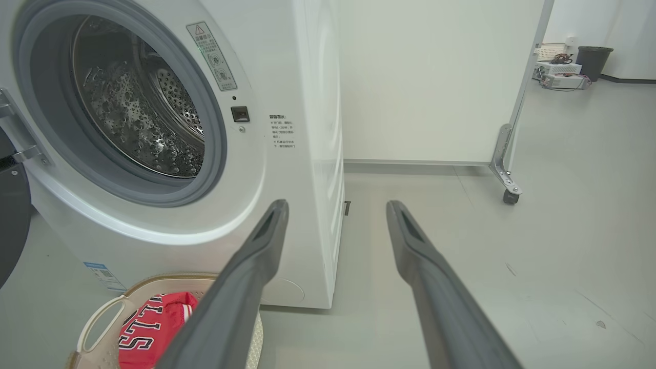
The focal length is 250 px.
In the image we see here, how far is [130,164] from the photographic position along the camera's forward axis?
488 millimetres

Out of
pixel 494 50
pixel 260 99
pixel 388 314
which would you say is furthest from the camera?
pixel 494 50

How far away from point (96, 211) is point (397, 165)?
996 millimetres

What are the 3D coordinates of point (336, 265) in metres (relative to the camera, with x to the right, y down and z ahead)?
(0.030, 0.216, 0.662)

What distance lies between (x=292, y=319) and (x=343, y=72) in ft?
2.41

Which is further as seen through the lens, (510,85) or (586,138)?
(586,138)

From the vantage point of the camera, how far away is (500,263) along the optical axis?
655 millimetres

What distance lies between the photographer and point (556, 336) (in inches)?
19.17

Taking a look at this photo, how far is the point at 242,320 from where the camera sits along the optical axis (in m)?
0.06

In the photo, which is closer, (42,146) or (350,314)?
(42,146)

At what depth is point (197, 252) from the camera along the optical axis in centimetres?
47.9

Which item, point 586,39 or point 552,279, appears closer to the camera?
point 552,279

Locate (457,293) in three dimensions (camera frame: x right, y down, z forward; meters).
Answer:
(0.033, 0.028, 0.063)

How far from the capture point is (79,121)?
426mm

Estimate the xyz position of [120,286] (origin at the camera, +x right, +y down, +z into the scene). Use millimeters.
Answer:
(-499, 250, 598)

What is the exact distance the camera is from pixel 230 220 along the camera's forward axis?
1.450 ft

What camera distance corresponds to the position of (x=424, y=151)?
3.171ft

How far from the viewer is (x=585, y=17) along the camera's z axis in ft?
6.71

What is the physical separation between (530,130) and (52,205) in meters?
1.89

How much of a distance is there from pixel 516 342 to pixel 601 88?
102.21 inches

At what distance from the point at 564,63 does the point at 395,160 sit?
2350mm

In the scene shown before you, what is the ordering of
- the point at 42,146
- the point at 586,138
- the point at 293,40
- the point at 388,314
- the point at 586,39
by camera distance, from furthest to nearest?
the point at 586,39 → the point at 586,138 → the point at 388,314 → the point at 42,146 → the point at 293,40

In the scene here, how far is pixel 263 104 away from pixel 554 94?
8.076ft
